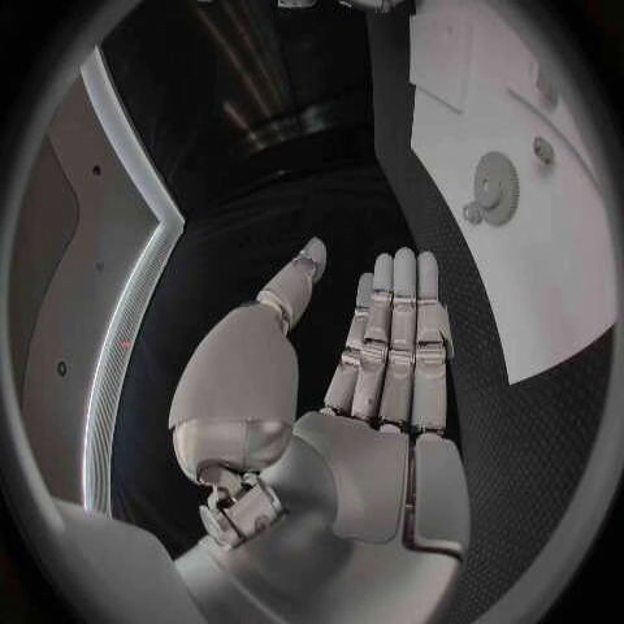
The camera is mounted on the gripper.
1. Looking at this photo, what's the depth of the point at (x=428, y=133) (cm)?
~17.7 cm
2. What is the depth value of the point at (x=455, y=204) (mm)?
~163 mm
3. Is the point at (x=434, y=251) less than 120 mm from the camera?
no
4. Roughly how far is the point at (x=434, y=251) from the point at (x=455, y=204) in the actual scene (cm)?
~9.4 cm
